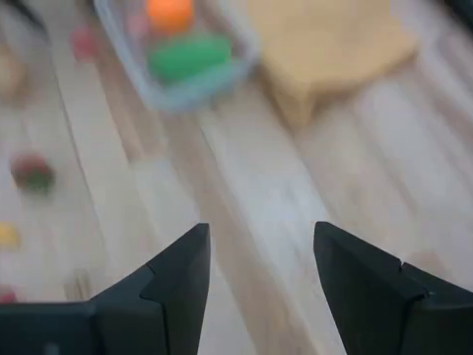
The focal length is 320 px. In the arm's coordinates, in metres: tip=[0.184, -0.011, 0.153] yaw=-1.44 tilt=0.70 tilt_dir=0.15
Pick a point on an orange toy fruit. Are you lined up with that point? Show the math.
Orange toy fruit: pixel (175, 21)
Where the gripper would land if lowered straight down: (248, 270)
Gap right in the image ~ -0.076 m
Gap up in the image ~ 0.257 m
Image right, in the arm's axes = (cos(yaw), sin(yaw)) = (cos(-1.44), sin(-1.44)) = (0.130, -0.991)
Image up, in the arm's axes = (-sin(yaw), cos(yaw)) = (0.991, 0.130)
Move = gap right * image right + gap up * image up = -0.076 * (0.130, -0.991) + 0.257 * (0.991, 0.130) = (0.245, 0.109) m
Goal = tip + move = (0.184, -0.011) + (0.245, 0.109) = (0.429, 0.098) m
Distance to move = sqrt(0.245**2 + 0.109**2) = 0.268 m
Lined up (within 0.02 m)? 0.268 >= 0.02, so no
